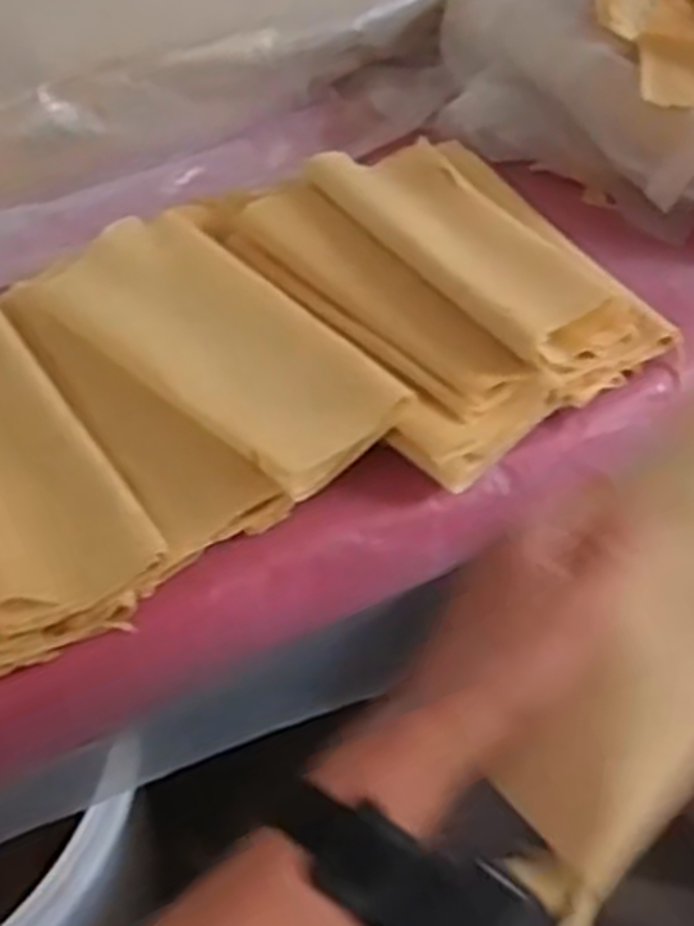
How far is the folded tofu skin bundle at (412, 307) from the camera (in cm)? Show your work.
Opposite edges: (197, 214), (675, 346)
Physical span ≈ 35.0 cm
Span in the image = √((675 - 197)² + (346 - 214)²) = 496 px
Focal length ≈ 1100 px
Distance = focal length · physical span / span in the image = 1100 · 35.0 / 496 = 77.6 cm
